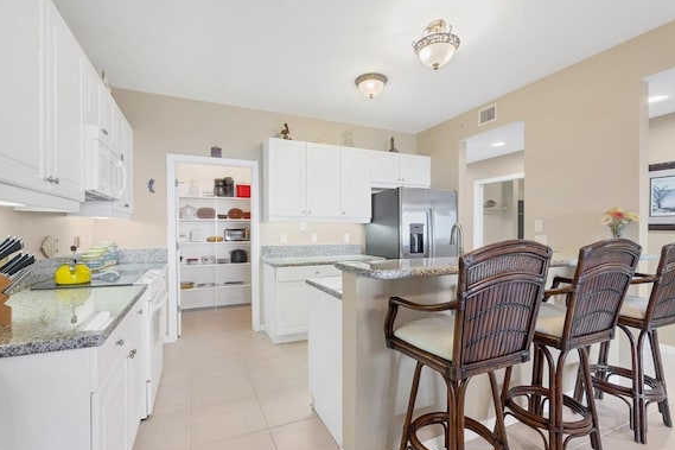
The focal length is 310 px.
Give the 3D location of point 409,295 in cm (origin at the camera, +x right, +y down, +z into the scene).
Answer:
(39, 38, 169)

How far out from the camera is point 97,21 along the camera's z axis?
2.30 m

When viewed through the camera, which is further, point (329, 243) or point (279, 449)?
point (329, 243)

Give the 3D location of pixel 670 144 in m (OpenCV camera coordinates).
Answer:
(3.55, -0.86, 3.31)

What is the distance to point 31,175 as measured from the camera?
4.13 ft

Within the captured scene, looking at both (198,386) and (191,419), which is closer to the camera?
(191,419)

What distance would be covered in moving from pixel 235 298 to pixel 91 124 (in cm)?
379

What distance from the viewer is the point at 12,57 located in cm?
114

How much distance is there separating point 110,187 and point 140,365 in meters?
1.30

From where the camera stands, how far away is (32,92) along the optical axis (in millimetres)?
1292

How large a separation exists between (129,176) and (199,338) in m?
1.98

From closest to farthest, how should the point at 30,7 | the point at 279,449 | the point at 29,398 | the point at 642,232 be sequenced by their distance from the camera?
the point at 29,398, the point at 30,7, the point at 279,449, the point at 642,232

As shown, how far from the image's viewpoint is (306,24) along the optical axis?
2356 mm

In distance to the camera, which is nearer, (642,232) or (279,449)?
(279,449)

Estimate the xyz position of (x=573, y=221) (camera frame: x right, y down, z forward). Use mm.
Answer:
(2249, -36, 2956)

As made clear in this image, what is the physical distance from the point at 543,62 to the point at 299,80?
2.38 meters

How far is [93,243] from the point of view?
3274mm

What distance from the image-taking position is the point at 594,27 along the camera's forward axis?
242cm

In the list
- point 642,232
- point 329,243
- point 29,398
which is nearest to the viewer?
point 29,398

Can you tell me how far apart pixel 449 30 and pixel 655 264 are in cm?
261

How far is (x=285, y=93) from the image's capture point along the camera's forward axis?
139 inches

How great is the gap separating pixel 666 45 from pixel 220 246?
5692 millimetres

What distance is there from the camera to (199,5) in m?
2.15
